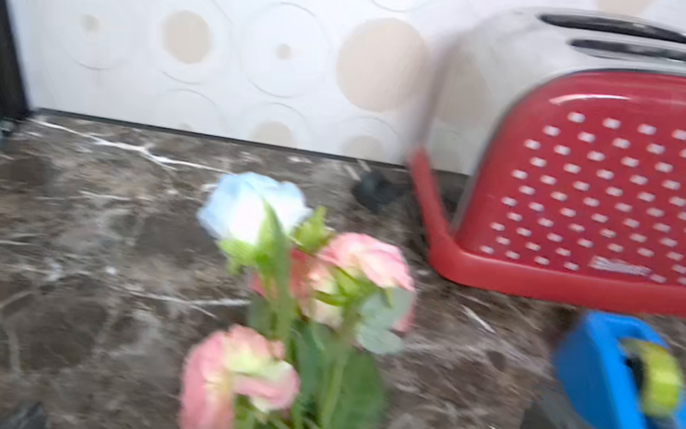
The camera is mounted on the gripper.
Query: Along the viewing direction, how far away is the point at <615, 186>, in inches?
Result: Depth: 14.7 in.
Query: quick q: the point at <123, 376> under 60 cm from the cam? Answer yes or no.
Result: Yes
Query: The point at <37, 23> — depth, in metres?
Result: Approximately 0.488 m.
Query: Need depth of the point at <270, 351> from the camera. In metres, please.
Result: Its depth is about 0.312 m.
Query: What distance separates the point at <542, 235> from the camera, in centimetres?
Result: Somewhere near 40.3 cm.
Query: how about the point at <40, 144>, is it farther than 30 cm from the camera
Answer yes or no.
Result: Yes
